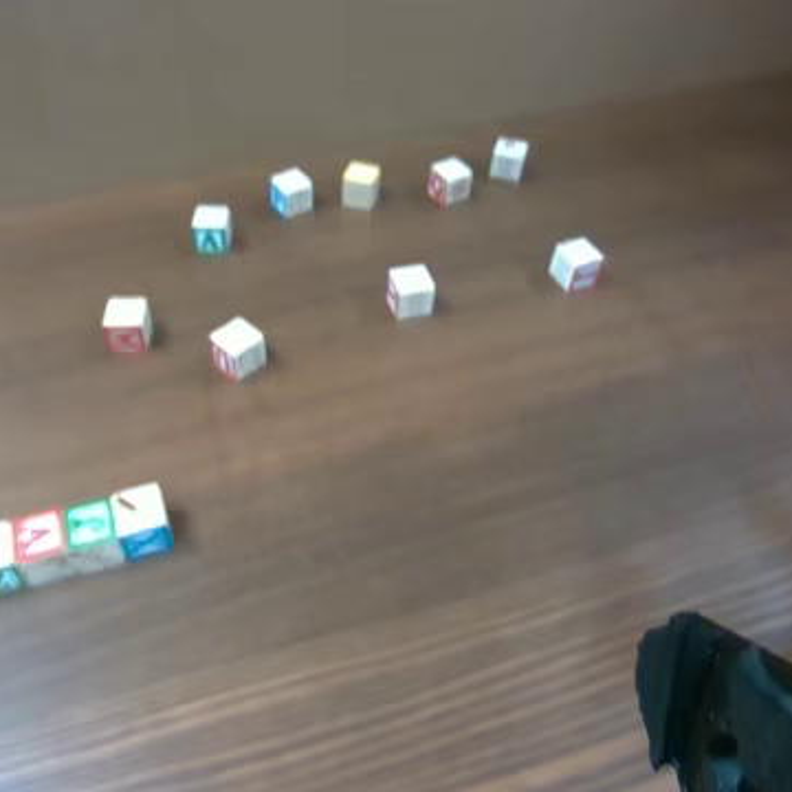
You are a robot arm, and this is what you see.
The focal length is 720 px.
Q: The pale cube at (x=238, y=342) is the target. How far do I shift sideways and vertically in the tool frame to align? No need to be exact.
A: Left 6cm, down 12cm.
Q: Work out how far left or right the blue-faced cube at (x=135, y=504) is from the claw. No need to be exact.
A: Left 11cm.
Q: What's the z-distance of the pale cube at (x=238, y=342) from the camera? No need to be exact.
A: 53cm.
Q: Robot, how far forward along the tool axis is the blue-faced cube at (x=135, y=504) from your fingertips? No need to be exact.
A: 29cm.
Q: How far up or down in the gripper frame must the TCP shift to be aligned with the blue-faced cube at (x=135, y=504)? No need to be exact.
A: Down 18cm.
